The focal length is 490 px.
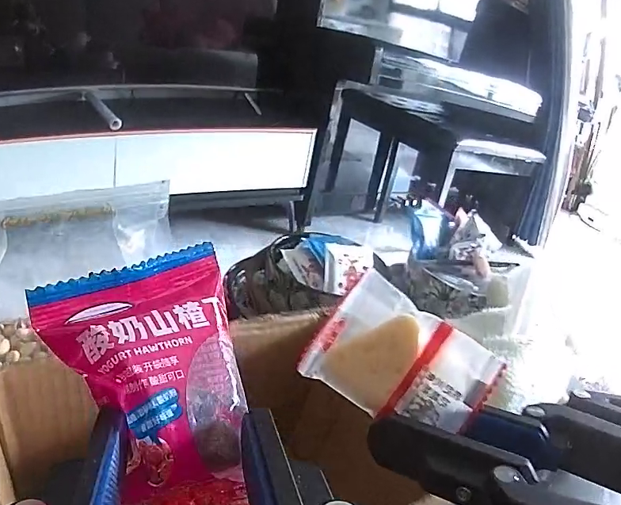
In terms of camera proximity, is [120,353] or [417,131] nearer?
[120,353]

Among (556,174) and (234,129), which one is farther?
(556,174)

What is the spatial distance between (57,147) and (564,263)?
240.5cm

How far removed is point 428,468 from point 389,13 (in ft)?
6.319

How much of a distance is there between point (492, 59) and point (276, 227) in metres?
1.459

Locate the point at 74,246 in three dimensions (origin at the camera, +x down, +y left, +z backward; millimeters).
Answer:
(-8, 201, -382)

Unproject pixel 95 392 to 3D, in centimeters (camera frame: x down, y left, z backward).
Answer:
(3.4, 5.0, -10.4)

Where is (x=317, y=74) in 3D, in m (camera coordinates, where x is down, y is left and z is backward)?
(-0.619, -0.048, -1.633)

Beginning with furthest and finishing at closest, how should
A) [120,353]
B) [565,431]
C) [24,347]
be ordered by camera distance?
[24,347]
[565,431]
[120,353]

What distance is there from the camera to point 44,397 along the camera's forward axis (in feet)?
0.754

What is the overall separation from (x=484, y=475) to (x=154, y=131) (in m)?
1.326

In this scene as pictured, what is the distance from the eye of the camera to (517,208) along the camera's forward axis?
7.346 ft

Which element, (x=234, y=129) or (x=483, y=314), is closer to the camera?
(x=483, y=314)

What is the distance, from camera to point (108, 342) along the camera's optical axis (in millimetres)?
109

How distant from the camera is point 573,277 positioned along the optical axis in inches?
88.19

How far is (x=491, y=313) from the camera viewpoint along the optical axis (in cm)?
51.3

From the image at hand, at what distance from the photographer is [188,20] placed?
147.7 cm

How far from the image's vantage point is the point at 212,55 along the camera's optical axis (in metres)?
1.593

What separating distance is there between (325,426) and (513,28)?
2.480 meters

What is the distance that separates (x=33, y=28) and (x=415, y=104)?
1445mm

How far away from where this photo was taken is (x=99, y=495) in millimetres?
77

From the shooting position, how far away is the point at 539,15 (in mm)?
2059

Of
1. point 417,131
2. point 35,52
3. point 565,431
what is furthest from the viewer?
point 417,131
